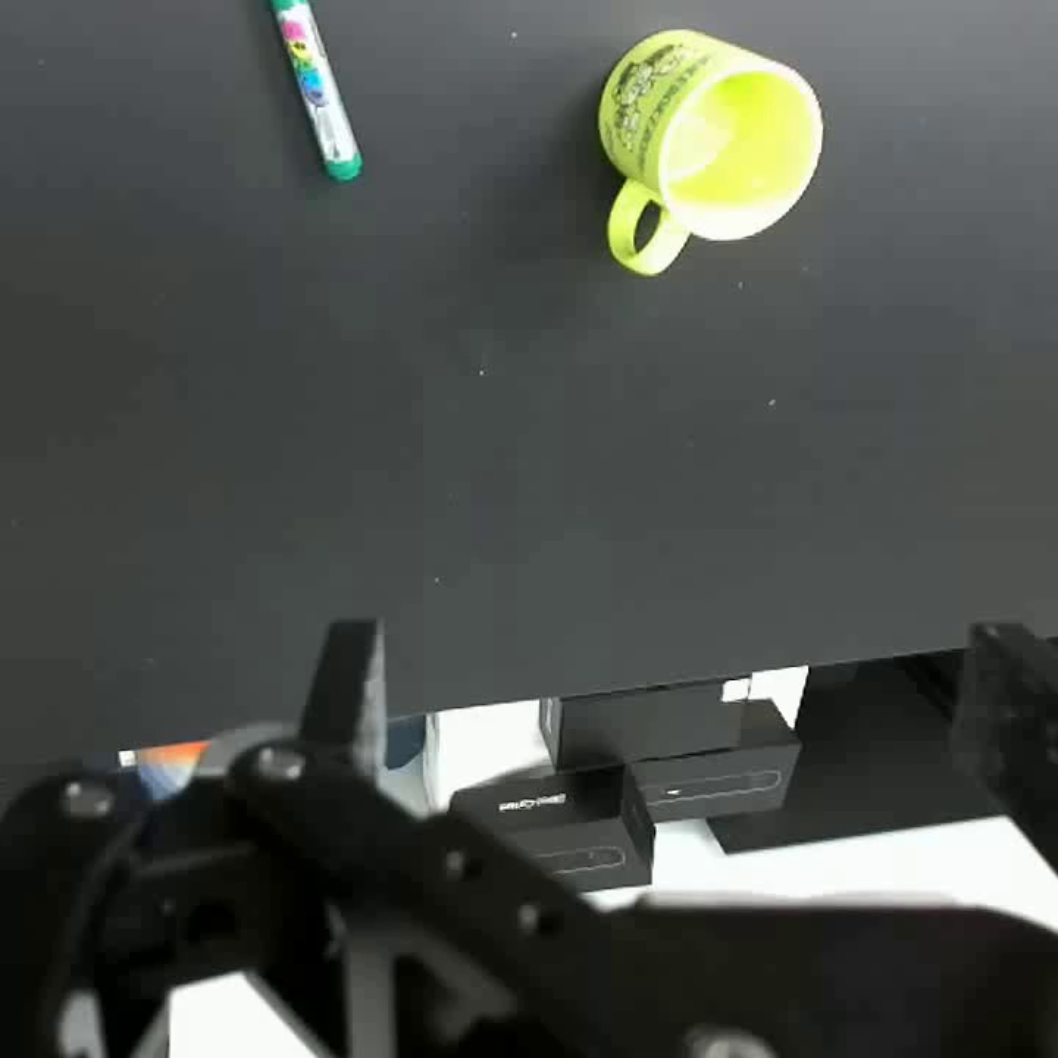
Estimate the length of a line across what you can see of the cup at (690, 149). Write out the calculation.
True size ≈ 10.9 cm
Opposite edges: (609, 156), (821, 139)
Size in the image = √((821 - 609)² + (156 - 139)²) = 213 px
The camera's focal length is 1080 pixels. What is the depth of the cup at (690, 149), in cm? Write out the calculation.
Distance = focal length × true size / size in the image = 1080 × 10.9 / 213 = 55.3 cm
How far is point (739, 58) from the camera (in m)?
0.522
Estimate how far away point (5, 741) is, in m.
0.748
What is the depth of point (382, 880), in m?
0.090
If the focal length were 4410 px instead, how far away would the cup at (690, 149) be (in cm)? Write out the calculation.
Distance = focal length × true size / size in the image = 4410 × 10.9 / 213 = 225.7 cm
